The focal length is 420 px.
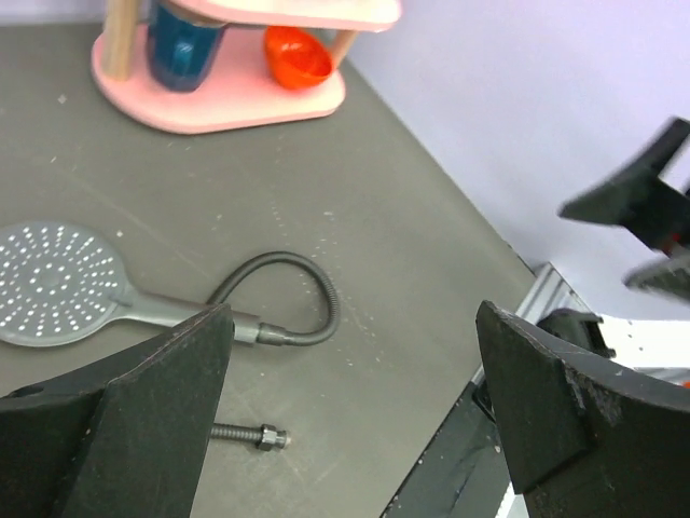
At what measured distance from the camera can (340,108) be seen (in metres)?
0.76

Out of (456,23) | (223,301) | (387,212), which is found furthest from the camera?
(456,23)

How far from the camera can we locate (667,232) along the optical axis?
35.3cm

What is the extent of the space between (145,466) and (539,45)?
798 mm

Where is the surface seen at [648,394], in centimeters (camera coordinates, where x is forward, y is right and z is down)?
(7.0, 5.0, 2.3)

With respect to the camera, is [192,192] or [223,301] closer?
[223,301]

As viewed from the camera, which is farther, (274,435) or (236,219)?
(236,219)

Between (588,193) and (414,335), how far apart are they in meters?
0.30

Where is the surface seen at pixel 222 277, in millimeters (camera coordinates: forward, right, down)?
(477, -145, 20)

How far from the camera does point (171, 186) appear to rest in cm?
50.1

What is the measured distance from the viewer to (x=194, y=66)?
0.49 meters

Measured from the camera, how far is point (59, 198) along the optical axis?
1.397 ft

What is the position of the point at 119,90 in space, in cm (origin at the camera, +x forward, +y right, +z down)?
(49.3, -27.4, -20.1)

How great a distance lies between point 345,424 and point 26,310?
32.4cm

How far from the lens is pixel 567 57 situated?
26.31 inches

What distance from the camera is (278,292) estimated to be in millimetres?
505

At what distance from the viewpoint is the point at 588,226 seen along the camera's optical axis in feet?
2.54

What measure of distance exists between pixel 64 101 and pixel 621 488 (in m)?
0.60

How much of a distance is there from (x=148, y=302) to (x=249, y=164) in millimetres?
254

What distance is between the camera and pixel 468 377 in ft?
1.96

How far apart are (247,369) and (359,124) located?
49.8cm

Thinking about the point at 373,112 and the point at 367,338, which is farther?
the point at 373,112

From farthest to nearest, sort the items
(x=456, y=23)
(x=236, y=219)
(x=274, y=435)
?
(x=456, y=23) > (x=236, y=219) > (x=274, y=435)
